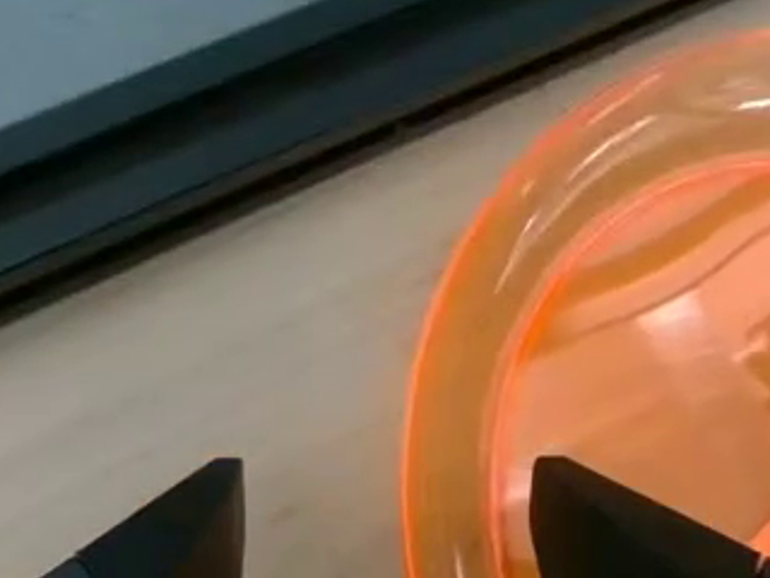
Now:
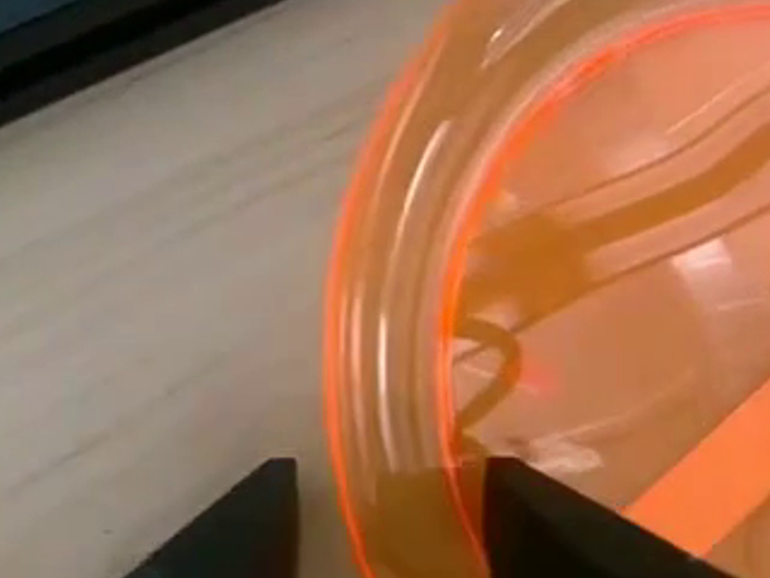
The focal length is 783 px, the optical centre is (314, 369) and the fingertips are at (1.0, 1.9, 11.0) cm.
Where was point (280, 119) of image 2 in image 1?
[373, 267]
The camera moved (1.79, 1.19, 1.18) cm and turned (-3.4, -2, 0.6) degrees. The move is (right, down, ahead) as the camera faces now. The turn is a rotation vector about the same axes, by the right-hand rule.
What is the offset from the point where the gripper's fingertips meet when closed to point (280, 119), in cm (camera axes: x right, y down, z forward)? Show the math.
Same point in image 1: (373, 267)
Lens distortion: small
Corrected for the turn = (373, 267) rotated by (3.4, 2, -0.6) degrees = (400, 218)
Shift in x = 400 - 280 = 120 px
Pixels from centre = 400 - 314 = 86 px
Depth = (focal length · move right - pixels from centre · move ahead) / shift = (783 · 1.79 - 86 · 1.18) / 120 = (1401.57 - 101.48) / 120 = 1300.09 / 120 = 10.8 cm
Right of the camera = (x - centre x) · depth / focal length = (280 - 314) · 10.8 / 783 = -0.5 cm
Down from the camera = (y - centre y) · depth / focal length = (119 - 369) · 10.8 / 783 = -3.4 cm
Offset = (right, down, depth) - fingertips = (-0.5, -3.4, 10.8) - (1.0, 1.9, 11.0) = (-1.5, -5.3, -0.2) cm
Between the fingers? no
